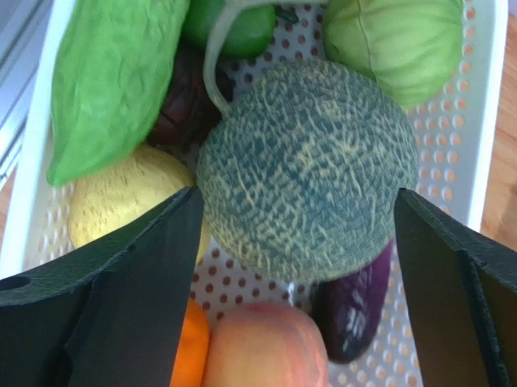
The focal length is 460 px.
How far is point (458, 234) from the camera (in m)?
0.103
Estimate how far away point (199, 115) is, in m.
0.254
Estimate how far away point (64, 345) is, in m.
0.063
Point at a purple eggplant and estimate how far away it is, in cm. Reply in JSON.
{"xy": [357, 306], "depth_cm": 29.4}
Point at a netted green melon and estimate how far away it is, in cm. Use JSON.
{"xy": [304, 165], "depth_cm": 20.1}
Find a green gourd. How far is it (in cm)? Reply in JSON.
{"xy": [113, 43], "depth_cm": 19.3}
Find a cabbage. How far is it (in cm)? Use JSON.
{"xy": [398, 21], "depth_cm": 24.2}
